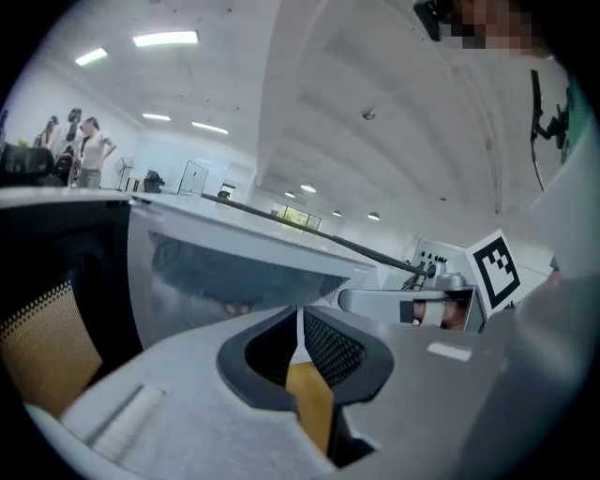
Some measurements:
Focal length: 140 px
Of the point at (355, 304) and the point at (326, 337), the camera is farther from the point at (355, 304).
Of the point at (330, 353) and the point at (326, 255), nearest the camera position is the point at (330, 353).
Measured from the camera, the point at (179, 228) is 107 millimeters away.
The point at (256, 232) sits 138 millimeters from the camera.
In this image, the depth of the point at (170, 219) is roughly 101 millimeters.
